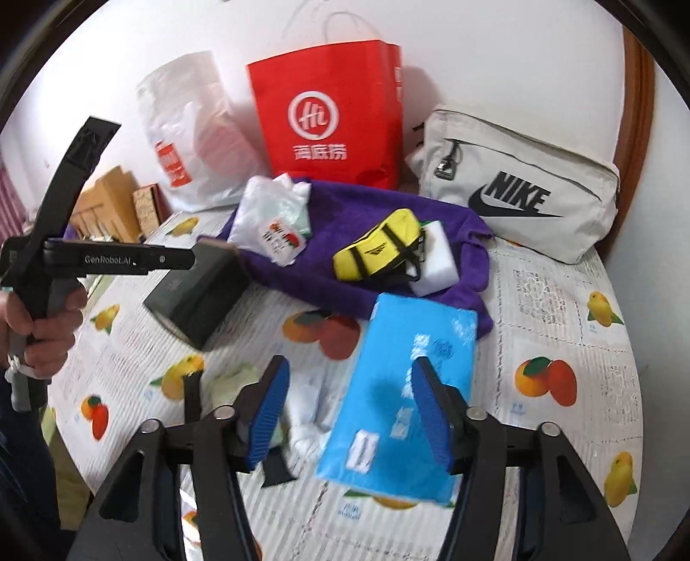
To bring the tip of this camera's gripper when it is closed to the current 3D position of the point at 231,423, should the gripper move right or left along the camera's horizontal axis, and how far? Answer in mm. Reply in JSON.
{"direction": "left", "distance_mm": 38}

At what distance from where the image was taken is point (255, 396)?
0.08 m

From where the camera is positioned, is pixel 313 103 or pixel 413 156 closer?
pixel 313 103

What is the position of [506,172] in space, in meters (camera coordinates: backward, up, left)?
(-0.293, 0.167, -0.215)

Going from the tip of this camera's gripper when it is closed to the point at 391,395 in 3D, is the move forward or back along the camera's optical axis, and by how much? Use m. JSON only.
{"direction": "forward", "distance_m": 0.036}

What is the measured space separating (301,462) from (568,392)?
0.883 feet

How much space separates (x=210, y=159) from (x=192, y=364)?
344mm

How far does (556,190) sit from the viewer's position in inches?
10.48

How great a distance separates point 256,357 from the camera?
0.26 metres

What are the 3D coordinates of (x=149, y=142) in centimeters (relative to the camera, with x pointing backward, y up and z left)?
(-34.8, 30.0, 39.9)

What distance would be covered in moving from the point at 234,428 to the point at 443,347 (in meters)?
0.15

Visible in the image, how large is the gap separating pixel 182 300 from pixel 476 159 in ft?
1.34

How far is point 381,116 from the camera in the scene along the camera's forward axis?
0.32 meters

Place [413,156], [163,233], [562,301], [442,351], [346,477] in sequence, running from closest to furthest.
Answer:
[346,477], [442,351], [562,301], [413,156], [163,233]

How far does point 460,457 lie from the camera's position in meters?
0.06

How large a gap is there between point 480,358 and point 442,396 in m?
0.18

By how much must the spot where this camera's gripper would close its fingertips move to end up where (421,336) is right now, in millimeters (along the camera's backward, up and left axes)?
(-63, 5, -52)

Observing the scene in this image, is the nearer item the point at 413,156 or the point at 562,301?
the point at 562,301

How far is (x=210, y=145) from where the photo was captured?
0.36 metres

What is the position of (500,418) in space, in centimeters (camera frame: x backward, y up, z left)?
(-19.1, -11.2, -13.4)

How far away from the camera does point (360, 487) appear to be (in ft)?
0.42

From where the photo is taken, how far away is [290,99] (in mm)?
330

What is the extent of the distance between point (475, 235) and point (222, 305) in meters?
0.32

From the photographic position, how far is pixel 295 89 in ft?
1.03

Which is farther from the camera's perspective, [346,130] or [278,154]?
[278,154]

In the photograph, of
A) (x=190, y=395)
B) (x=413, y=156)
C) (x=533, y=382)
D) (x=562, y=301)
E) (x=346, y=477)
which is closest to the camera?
(x=346, y=477)

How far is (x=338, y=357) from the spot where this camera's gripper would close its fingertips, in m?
0.13
